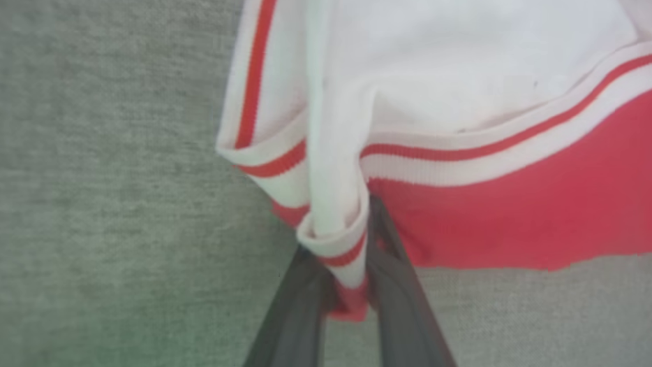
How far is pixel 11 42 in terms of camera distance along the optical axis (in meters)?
0.079

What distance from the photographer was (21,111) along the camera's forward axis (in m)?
0.080

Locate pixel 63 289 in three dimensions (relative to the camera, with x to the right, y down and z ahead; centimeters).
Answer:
(-6.0, 2.4, 8.4)

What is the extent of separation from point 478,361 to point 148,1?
149 mm

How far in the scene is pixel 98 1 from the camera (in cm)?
8.1

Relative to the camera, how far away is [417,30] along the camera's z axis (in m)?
0.089

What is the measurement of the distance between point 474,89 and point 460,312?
75 mm

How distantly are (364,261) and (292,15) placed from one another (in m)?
0.062

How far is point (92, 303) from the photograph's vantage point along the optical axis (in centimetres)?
8.6

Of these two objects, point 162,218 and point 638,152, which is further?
point 638,152

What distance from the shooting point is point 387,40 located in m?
0.088

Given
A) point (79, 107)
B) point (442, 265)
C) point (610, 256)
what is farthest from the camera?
point (610, 256)

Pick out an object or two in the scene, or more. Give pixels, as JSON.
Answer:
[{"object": "white striped sleeve hem", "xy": [334, 242]}]

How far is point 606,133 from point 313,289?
4.40 inches

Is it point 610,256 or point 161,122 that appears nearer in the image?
point 161,122

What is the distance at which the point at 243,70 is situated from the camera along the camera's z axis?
0.283 ft

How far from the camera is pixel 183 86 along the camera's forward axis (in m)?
0.086

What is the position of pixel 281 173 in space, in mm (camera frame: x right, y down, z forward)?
(-11, -3, 86)
